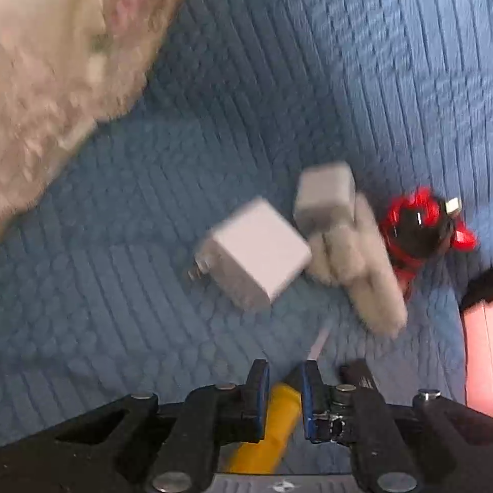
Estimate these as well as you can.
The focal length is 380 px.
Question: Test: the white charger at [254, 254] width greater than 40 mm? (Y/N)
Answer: Y.

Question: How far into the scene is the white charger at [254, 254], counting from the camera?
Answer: The depth is 21.6 cm.

